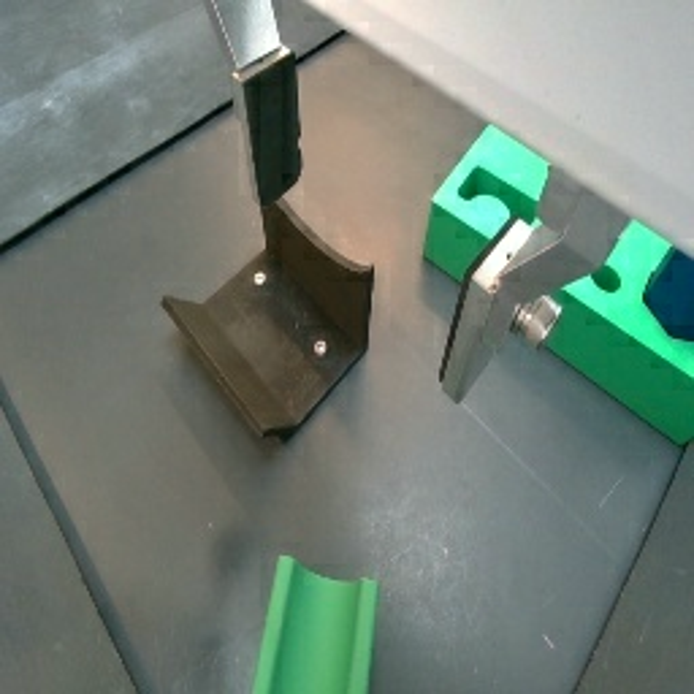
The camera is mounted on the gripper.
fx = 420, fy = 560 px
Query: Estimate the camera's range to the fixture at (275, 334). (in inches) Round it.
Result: 13 inches
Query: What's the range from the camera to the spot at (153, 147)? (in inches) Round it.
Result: 17 inches
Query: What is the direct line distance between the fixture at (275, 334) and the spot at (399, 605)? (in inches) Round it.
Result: 7 inches
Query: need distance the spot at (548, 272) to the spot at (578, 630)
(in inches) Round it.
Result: 9 inches
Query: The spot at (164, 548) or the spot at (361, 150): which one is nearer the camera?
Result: the spot at (164, 548)
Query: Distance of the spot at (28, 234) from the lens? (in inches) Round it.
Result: 16 inches
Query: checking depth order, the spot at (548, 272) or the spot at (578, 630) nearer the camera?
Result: the spot at (548, 272)
